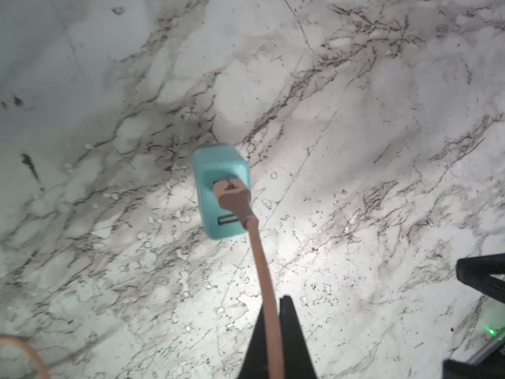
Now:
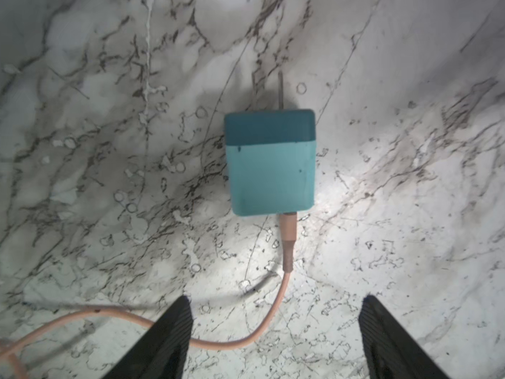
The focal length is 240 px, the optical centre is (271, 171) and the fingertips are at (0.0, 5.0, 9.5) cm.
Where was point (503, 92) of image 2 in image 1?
[401, 189]
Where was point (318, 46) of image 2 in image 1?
[286, 151]
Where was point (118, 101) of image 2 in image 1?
[154, 172]
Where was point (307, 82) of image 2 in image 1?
[278, 172]
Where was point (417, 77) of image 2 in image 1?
[347, 175]
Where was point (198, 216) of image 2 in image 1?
[193, 255]
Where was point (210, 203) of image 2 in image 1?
[204, 246]
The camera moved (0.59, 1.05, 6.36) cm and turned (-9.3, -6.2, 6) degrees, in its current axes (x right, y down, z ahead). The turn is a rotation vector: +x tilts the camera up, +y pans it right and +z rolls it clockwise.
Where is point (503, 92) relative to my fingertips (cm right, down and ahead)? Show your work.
Match in image 1: (401, 189)
Lens distortion: small
Corrected for the turn = (401, 189) rotated by (9.3, 6.2, -6) degrees = (437, 134)
Parallax in x = 437 - 503 = -66 px
Pixels from centre = 437 - 271 = 166 px
Depth = (focal length × move right - pixels from centre × move ahead) / parallax = (240 × 0.59 - 166 × 6.36) / (-66) = (141.6 - 1055.76) / (-66) = -914.16 / (-66) = 13.9 cm
Right of the camera ≈ 13.5 cm
Down from the camera ≈ -4.3 cm
From the fingertips = (right, down, depth) - fingertips = (13.5, -4.3, 13.9) - (0.0, 5.0, 9.5) = (13.5, -9.3, 4.4) cm
Is that point where the fingertips would close? no
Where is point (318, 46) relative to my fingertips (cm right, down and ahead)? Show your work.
Match in image 1: (286, 151)
Lens distortion: small, but non-square pixels can throw off triangulation
Estimated depth ≈ 11.8 cm
Right of the camera ≈ 2.3 cm
Down from the camera ≈ -5.8 cm
From the fingertips = (right, down, depth) - fingertips = (2.3, -5.8, 11.8) - (0.0, 5.0, 9.5) = (2.3, -10.8, 2.3) cm
Is that point where the fingertips would close? no
